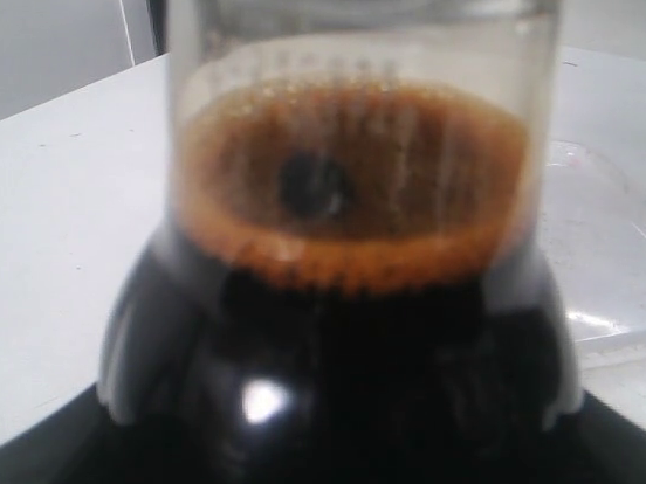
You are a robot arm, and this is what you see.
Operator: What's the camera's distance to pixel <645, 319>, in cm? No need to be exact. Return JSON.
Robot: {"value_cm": 29}
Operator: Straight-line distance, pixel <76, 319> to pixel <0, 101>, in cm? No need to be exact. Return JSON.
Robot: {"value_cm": 70}
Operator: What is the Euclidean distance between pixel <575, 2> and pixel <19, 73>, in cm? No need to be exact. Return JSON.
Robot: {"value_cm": 79}
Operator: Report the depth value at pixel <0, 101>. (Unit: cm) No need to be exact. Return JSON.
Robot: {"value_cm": 86}
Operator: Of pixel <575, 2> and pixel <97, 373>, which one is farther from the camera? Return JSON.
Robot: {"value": "pixel <575, 2>"}
